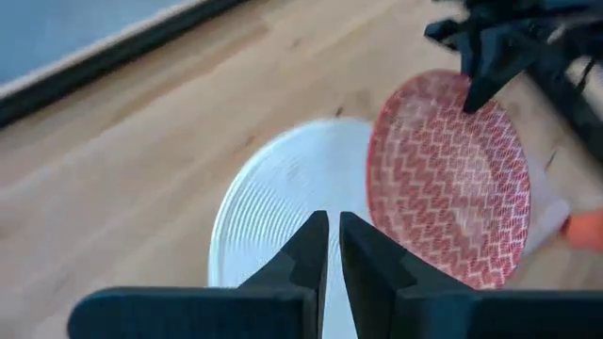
Seen from the camera, point x=165, y=32 lies at a depth of 37.9cm.
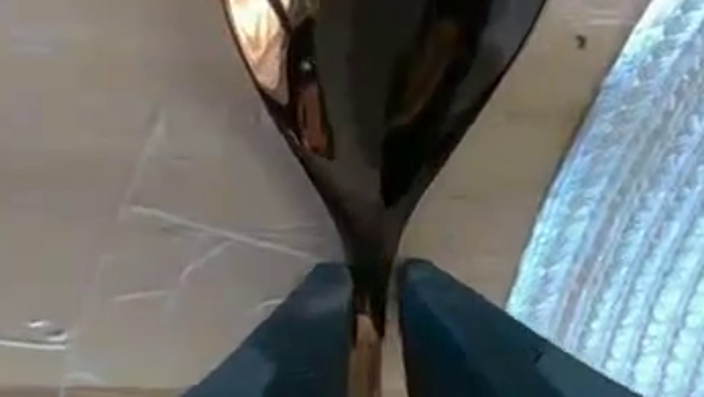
Seen from the camera, point x=316, y=387 lies at a depth of 6.4cm.
